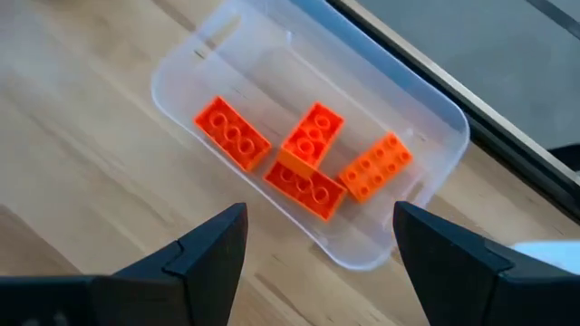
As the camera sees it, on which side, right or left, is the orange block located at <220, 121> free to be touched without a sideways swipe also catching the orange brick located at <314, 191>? left
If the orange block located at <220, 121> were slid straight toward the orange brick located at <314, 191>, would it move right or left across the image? right
